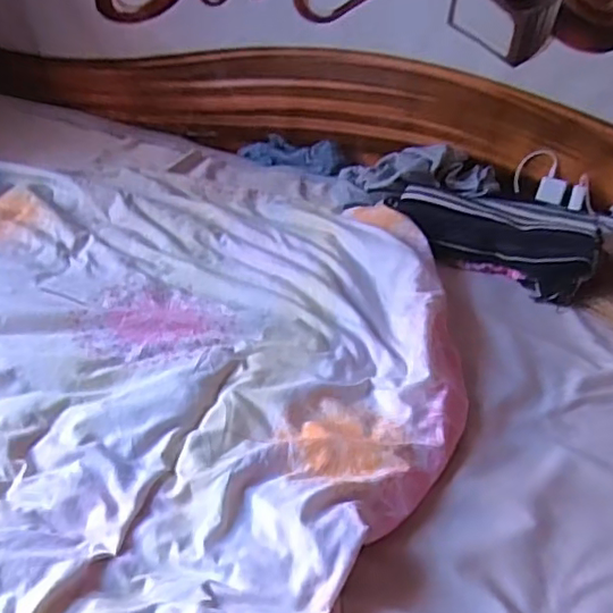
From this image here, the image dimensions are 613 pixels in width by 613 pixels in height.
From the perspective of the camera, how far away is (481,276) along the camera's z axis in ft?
3.730

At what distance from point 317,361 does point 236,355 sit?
0.359 ft

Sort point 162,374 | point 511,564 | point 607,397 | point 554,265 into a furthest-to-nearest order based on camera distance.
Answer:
point 554,265 → point 607,397 → point 162,374 → point 511,564

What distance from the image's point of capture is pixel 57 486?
691 mm

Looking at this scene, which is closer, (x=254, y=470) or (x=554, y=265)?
(x=254, y=470)

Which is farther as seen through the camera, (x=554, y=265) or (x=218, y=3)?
(x=218, y=3)

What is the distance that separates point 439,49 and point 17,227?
0.863 meters

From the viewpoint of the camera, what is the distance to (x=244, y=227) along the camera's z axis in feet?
3.725

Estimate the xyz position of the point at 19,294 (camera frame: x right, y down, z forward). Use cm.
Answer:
(-41.6, -1.7, 93.8)

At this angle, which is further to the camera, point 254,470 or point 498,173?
point 498,173

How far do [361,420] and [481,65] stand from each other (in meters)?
0.825

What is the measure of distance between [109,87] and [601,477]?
4.551ft

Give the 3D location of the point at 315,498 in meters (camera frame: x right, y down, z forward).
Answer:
(0.009, 0.198, 0.663)

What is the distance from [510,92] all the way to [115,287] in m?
0.859

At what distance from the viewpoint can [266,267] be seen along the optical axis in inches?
41.20

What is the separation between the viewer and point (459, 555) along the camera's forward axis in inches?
26.58

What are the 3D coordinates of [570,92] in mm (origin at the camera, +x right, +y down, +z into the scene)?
(512, -415, 1253)

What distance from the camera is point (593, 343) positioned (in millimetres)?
1002

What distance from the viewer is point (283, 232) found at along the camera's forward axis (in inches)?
44.34

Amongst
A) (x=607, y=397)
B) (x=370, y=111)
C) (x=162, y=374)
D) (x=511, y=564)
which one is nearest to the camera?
(x=511, y=564)

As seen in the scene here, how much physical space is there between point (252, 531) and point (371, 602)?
135mm

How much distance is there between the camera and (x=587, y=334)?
1017 millimetres

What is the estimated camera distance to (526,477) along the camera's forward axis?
76.6 centimetres
